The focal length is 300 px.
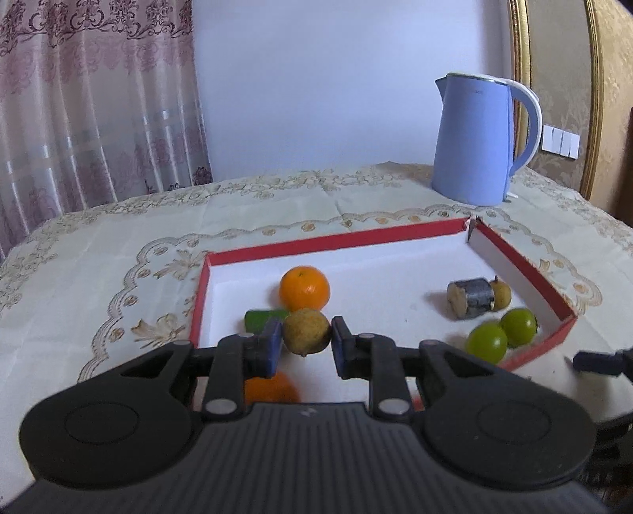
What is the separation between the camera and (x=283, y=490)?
0.038 metres

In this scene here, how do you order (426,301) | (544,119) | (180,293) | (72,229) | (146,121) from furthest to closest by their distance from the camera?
1. (146,121)
2. (544,119)
3. (72,229)
4. (180,293)
5. (426,301)

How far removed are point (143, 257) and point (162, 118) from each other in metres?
0.902

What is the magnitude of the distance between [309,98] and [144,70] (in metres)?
0.659

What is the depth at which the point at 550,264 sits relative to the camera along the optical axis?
29.2cm

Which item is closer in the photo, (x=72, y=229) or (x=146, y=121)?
(x=72, y=229)

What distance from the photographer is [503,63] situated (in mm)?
696

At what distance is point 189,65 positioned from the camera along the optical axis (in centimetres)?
100.0

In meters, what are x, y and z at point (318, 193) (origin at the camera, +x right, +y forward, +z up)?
(0.017, 0.503, 0.100)

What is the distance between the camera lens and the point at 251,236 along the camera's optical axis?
0.384 m

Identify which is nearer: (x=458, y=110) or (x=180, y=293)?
(x=180, y=293)

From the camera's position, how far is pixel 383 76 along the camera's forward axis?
2.948 feet

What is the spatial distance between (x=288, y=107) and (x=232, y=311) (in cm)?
99.6

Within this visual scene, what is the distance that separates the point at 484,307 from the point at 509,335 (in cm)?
3.5

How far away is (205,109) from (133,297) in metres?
1.097

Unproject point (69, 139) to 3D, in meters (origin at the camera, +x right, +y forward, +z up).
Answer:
(-0.744, 0.639, 0.347)

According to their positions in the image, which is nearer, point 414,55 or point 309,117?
point 414,55

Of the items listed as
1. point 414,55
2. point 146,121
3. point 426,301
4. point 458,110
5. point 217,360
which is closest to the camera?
point 217,360

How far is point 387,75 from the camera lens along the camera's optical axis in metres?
0.894

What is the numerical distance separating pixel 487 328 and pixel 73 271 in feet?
1.613

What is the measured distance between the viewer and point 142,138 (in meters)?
0.920

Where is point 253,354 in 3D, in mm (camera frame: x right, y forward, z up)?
(-20, 100, -37)

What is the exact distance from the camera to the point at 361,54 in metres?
0.871
